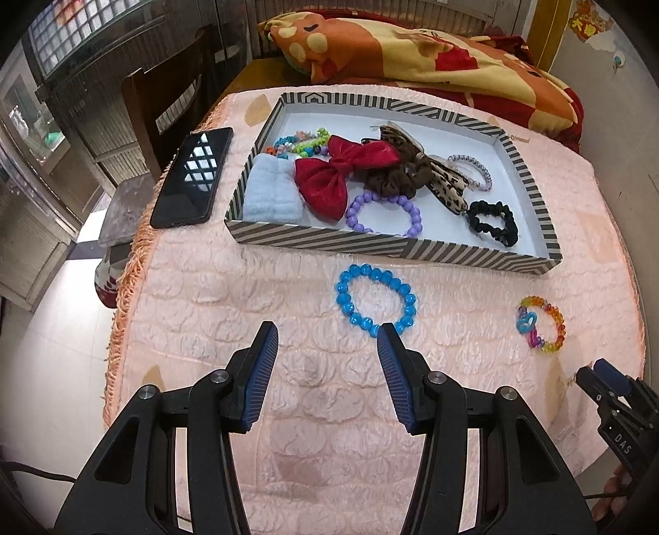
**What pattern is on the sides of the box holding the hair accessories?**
The sides of the box have dark and light stripes.

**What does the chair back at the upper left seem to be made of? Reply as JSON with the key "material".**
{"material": "wood"}

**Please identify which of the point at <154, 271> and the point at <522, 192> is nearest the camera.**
the point at <154, 271>

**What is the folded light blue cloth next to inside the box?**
The folded light blue cloth is next to the red bow.

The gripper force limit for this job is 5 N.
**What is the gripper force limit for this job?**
The gripper force limit is 5 N.

